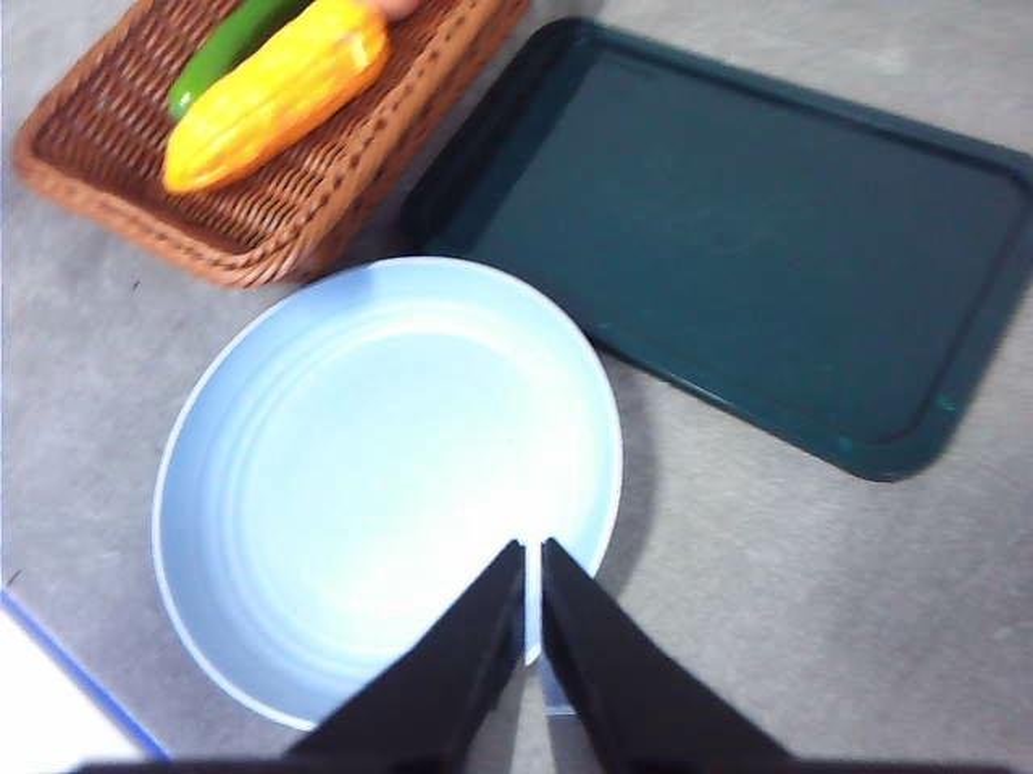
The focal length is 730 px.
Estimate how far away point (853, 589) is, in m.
0.266
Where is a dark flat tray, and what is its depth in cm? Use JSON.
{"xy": [741, 244], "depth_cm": 32.9}
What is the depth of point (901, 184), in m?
0.324
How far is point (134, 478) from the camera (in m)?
0.347
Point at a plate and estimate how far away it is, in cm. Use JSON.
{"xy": [386, 482], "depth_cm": 31.8}
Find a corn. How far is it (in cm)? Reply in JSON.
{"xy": [273, 87], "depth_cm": 36.1}
